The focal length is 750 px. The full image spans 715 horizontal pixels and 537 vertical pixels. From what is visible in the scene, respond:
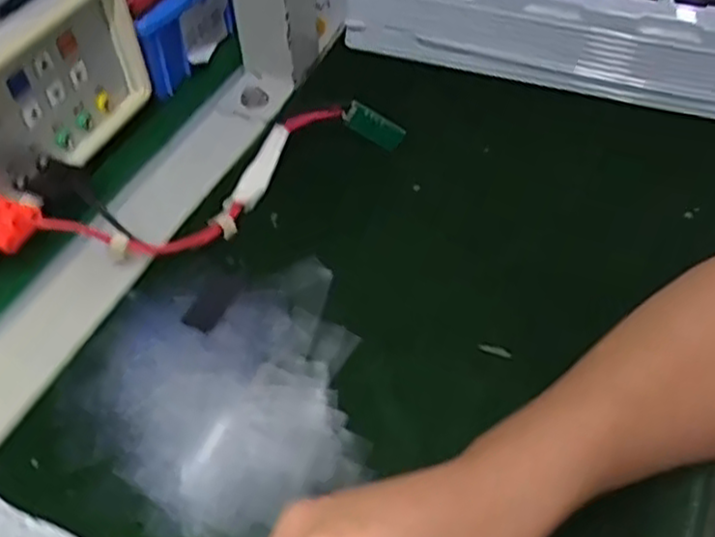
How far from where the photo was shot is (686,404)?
0.955ft

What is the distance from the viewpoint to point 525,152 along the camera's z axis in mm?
477

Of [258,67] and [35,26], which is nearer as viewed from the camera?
[35,26]

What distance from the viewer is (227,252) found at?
40.9 centimetres

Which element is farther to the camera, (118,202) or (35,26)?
(118,202)

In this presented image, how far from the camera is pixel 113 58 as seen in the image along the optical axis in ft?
1.455

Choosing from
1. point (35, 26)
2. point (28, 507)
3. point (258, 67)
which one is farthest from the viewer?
point (258, 67)

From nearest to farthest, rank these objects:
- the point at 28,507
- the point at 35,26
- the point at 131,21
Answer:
the point at 28,507
the point at 35,26
the point at 131,21

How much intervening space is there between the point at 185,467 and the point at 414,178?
20.6cm

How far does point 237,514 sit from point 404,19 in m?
0.314

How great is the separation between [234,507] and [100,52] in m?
0.272

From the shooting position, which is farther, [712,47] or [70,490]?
[712,47]

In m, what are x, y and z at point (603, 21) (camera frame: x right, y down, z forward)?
(0.140, -0.141, 0.428)

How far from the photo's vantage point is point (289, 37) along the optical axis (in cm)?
46.6

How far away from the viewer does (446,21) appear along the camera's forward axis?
0.459 meters

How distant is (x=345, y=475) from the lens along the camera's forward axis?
0.327 m

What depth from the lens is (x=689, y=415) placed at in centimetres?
29.2

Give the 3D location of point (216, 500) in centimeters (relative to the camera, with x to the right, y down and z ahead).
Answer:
(-6.0, 10.0, 32.2)

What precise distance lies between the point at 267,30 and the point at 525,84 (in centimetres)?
16.8

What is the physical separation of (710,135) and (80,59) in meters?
0.372

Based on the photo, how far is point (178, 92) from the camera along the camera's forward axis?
1.655 ft

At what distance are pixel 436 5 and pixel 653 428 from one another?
0.284m

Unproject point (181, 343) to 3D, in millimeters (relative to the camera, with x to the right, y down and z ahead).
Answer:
(-88, 37, 373)
